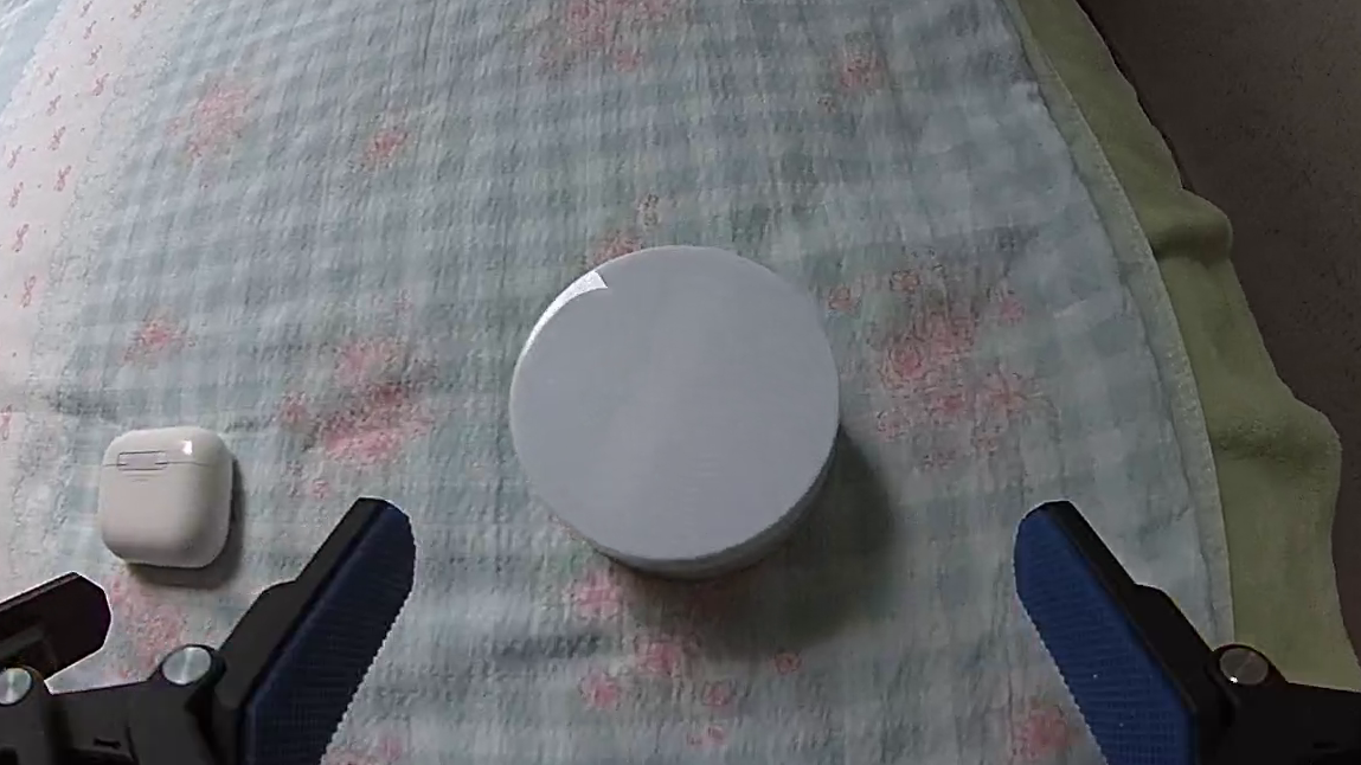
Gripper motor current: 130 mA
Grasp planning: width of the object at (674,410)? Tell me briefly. Maybe 6.8 centimetres.
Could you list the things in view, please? A round pale object, a small white case, a floral checked cloth, a green cloth and a gripper with blue pads.
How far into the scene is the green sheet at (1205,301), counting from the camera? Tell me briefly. Looks like 19.0 centimetres.
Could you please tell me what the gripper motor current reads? It reads 130 mA.
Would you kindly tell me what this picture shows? It shows a gripper with blue-padded fingers open around a round, pale object on a floral cloth, with a small white case off to the left.
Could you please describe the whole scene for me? A round, pale grey or white object with a flat top sits on a checked, floral-patterned cloth between two blue-padded gripper fingers. A small white case with rounded corners lies to the left. A green cloth edge and a dark brownish surface are visible on the right.
